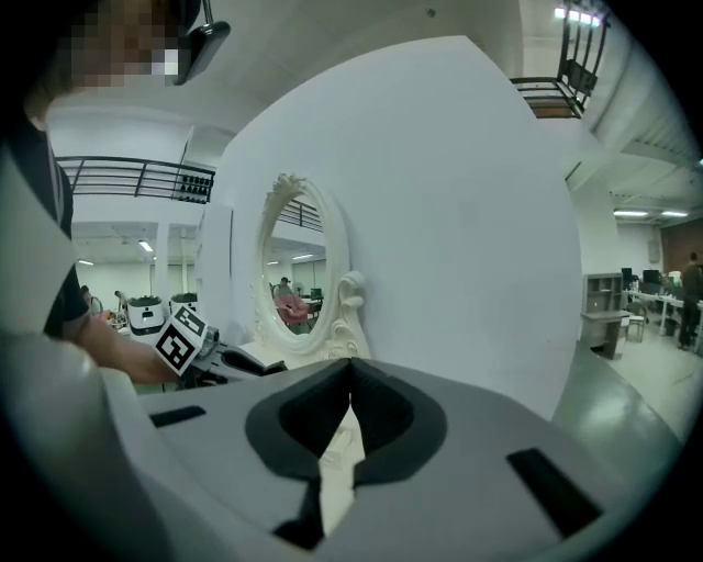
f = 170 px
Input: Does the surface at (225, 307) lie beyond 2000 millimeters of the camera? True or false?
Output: False
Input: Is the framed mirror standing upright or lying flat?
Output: The framed mirror is standing upright.
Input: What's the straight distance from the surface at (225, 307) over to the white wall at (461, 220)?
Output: 1627 millimeters
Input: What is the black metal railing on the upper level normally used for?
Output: Keeping people from falling
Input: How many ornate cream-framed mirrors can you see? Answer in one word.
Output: One
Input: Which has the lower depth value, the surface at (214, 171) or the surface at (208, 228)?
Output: The surface at (208, 228)
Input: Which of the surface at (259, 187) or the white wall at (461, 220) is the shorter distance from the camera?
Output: The white wall at (461, 220)
